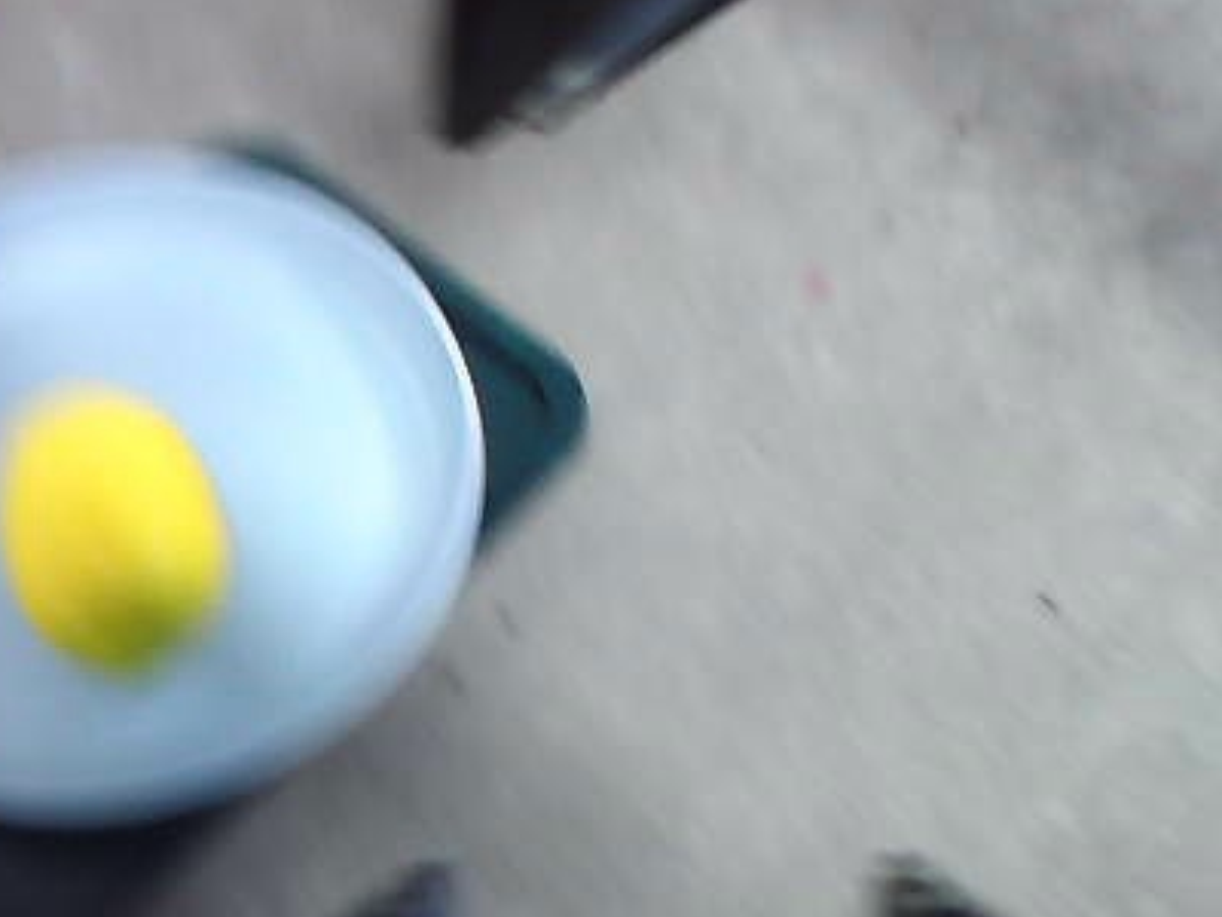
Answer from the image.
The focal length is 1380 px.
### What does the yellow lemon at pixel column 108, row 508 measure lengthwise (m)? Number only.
0.078

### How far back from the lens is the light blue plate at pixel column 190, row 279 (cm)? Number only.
45.0

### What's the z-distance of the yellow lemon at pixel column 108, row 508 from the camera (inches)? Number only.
14.1

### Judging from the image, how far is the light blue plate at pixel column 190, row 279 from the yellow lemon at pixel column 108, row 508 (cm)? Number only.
12.4

